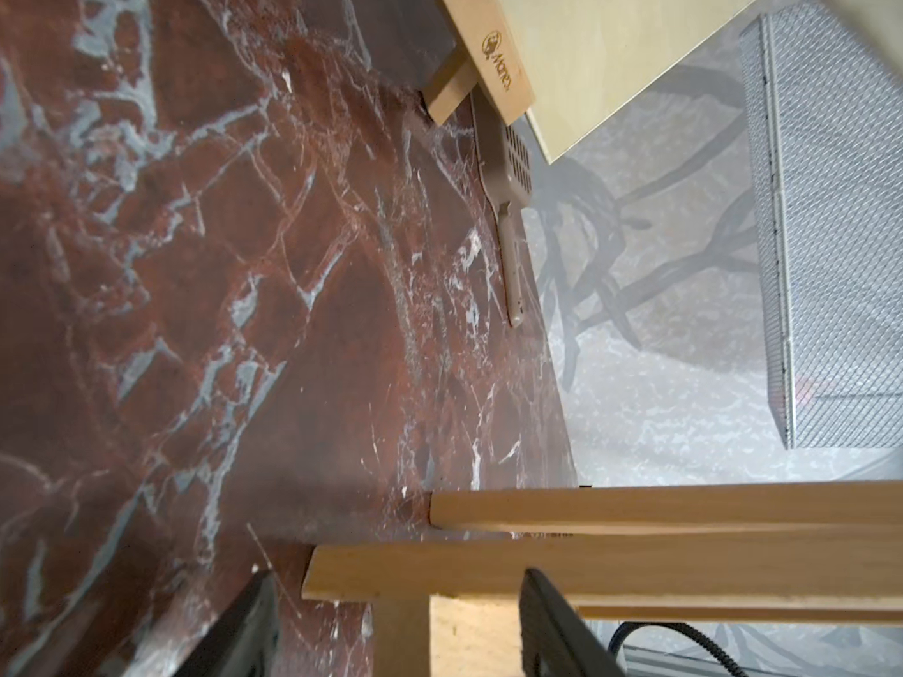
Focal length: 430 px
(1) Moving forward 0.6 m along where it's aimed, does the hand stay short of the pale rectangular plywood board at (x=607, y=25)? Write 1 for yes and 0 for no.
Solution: 0
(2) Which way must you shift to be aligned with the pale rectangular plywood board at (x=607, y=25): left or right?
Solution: Right
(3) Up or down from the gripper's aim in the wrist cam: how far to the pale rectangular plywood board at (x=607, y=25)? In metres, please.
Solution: Up by 0.133 m
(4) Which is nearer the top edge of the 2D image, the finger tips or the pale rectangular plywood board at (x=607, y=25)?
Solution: The pale rectangular plywood board at (x=607, y=25)
